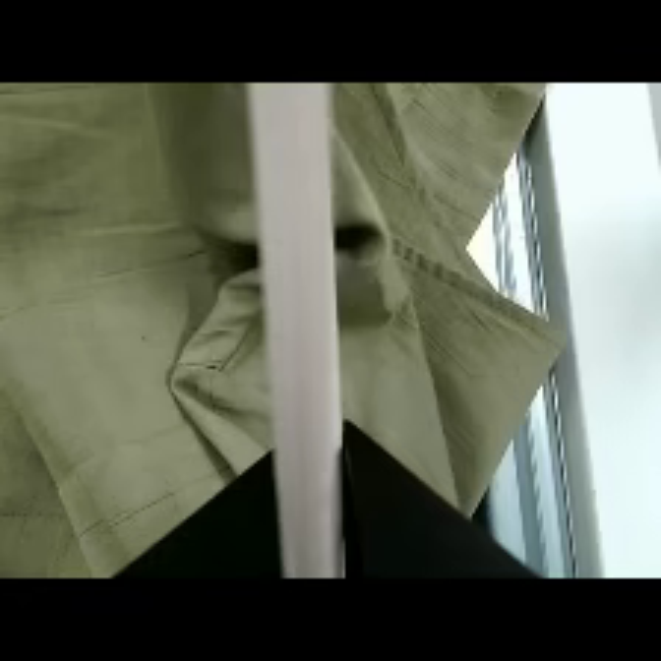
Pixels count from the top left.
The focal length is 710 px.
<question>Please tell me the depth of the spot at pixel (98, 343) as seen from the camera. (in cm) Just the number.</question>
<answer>22.4</answer>
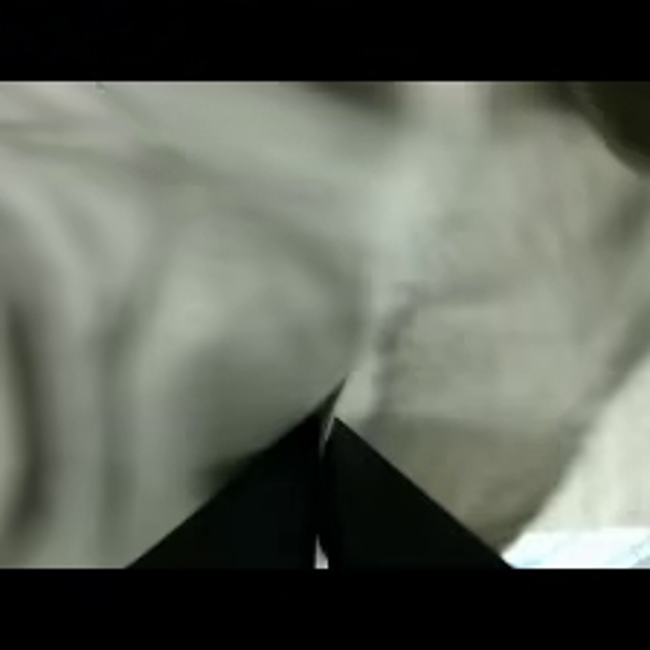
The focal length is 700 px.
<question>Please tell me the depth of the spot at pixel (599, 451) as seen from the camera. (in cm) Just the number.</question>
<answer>19.6</answer>
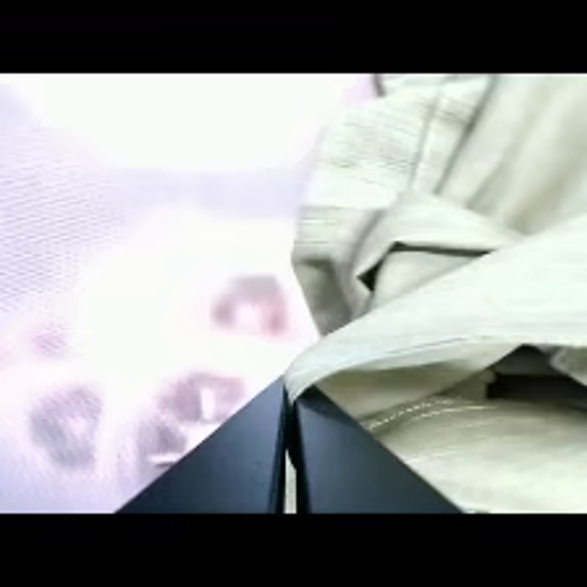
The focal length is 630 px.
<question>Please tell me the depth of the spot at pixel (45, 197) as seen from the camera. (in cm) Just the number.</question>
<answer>25.4</answer>
